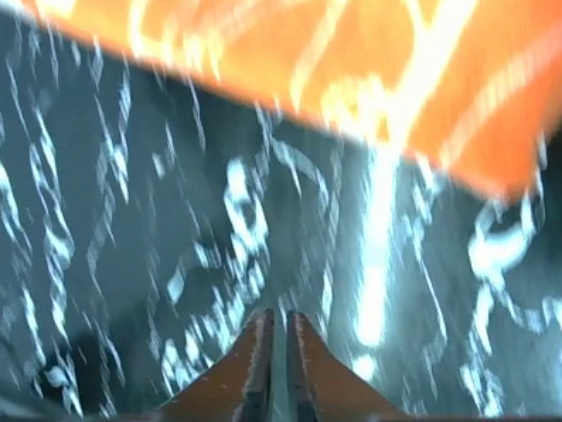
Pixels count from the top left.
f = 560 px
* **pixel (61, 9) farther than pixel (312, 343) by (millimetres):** 192
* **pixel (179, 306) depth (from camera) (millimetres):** 334
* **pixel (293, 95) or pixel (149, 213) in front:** pixel (293, 95)
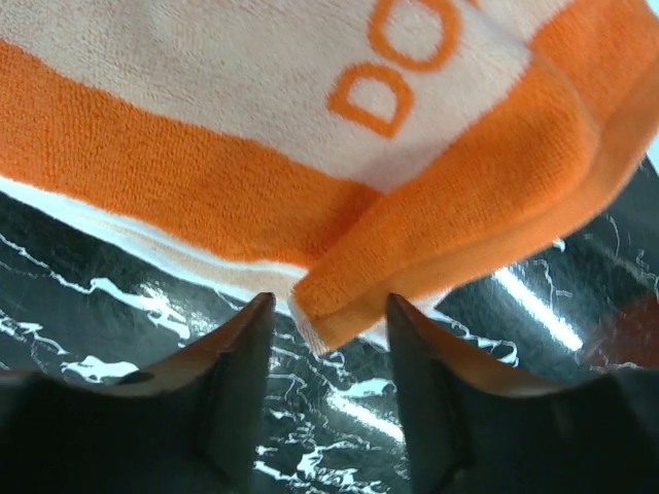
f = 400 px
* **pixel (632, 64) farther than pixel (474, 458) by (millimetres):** 72
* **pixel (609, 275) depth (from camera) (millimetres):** 203
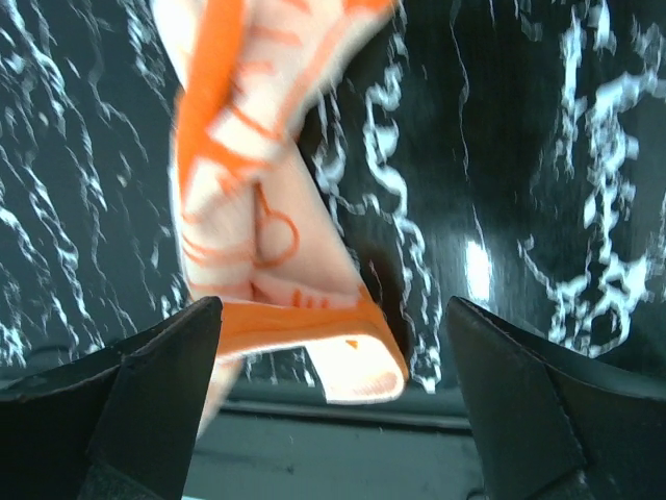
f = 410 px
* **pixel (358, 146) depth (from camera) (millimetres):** 285
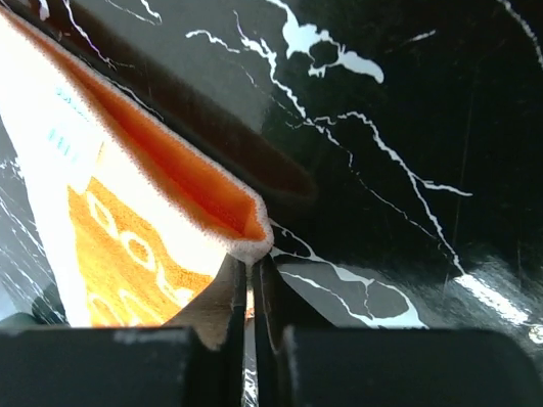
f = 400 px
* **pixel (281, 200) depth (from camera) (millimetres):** 128
